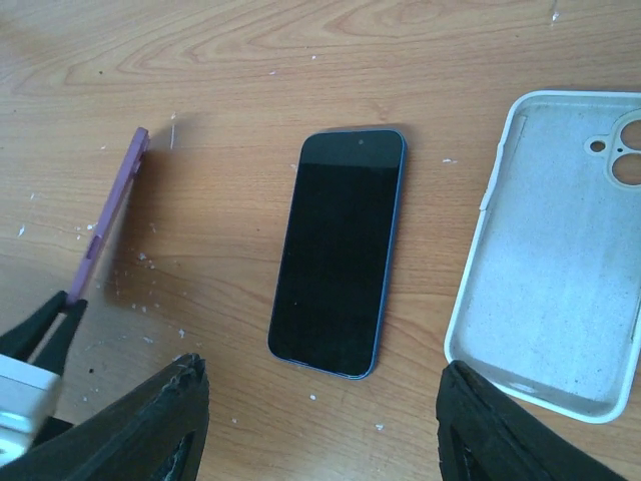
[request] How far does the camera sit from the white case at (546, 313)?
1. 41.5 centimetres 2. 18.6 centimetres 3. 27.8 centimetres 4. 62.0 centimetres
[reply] 2. 18.6 centimetres
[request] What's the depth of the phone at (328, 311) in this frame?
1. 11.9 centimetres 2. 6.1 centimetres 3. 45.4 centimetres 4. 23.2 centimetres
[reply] 4. 23.2 centimetres
